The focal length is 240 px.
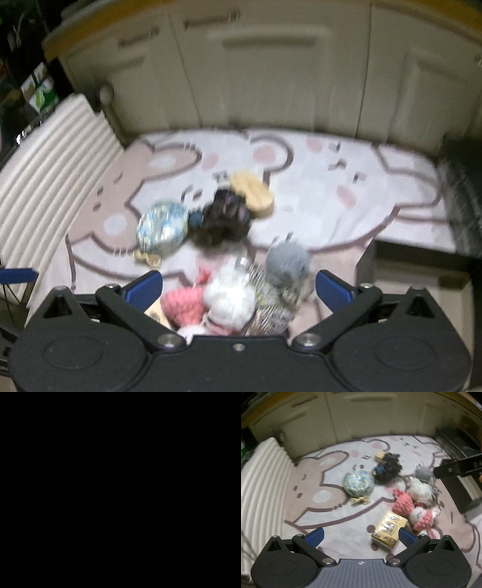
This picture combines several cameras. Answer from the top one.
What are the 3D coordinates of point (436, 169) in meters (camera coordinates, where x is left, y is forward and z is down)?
(-0.411, 0.369, -0.065)

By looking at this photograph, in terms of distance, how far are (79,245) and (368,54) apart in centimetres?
62.8

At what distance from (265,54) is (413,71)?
10.71 inches

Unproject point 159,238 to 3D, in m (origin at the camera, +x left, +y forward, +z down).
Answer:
(0.116, 0.318, 0.060)

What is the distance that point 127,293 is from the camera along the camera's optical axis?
8.5cm

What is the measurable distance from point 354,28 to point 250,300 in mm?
422

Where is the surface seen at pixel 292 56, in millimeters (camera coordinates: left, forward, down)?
(-90, 359, -248)

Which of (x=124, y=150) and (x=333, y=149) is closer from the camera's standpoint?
(x=333, y=149)

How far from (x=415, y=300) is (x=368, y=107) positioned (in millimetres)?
424

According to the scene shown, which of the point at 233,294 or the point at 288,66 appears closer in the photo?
the point at 233,294

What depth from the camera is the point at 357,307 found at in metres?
0.067

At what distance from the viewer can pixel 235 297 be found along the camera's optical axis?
22.3 cm

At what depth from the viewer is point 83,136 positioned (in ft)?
1.443

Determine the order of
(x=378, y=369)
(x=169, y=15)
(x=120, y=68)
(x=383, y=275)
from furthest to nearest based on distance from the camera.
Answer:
1. (x=120, y=68)
2. (x=169, y=15)
3. (x=383, y=275)
4. (x=378, y=369)

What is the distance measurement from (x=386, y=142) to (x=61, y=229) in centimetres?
72.6

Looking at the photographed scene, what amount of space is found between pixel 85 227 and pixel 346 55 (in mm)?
588

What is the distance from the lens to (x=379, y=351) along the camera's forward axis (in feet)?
0.138

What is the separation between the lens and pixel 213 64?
0.410 metres

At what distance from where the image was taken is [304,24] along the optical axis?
30.3 centimetres

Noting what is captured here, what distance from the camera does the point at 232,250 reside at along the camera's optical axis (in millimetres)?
324

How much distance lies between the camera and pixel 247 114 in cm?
48.8

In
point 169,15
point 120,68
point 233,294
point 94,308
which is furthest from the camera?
point 120,68
